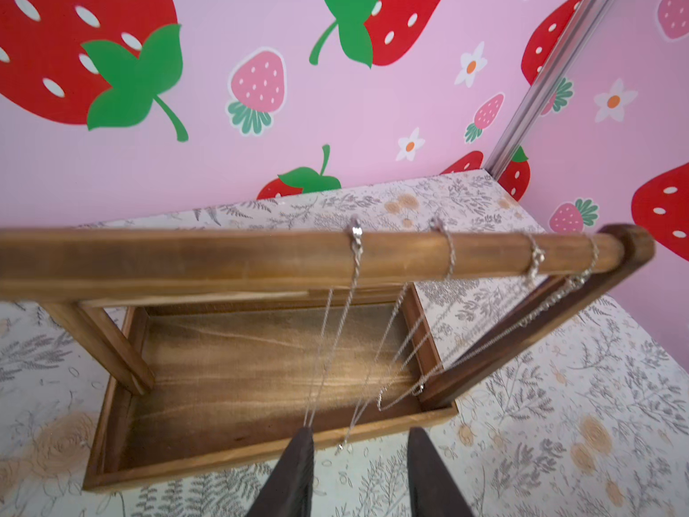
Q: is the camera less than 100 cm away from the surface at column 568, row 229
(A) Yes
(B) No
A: A
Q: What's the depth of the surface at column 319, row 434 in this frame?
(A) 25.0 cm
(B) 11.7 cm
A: A
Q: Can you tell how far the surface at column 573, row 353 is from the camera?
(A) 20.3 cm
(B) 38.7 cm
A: B
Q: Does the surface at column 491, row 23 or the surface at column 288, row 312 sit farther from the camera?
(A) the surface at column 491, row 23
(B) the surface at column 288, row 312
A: A
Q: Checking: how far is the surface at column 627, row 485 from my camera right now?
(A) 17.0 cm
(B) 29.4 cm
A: B
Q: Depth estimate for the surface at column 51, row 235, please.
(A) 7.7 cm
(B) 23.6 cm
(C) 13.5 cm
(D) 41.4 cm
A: A
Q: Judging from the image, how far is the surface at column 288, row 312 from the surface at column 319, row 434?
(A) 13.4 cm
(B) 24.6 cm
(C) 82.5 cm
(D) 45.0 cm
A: A
